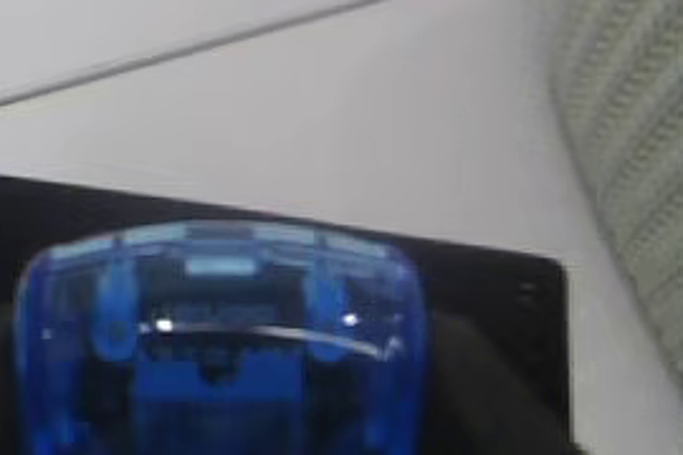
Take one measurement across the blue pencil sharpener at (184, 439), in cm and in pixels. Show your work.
True size ≈ 3.3 cm
Edges: (24, 439), (418, 439)
Size in the image = 418 - 24 = 394 px
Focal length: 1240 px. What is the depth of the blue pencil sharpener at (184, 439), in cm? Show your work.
Distance from the camera = focal length · true size / size in the image = 1240 · 3.3 / 394 = 10.4 cm
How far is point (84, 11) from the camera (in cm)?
27.3
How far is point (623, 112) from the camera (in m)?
0.232
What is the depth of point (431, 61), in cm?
28.0
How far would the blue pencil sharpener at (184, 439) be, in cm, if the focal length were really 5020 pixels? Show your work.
Distance from the camera = focal length · true size / size in the image = 5020 · 3.3 / 394 = 42.0 cm
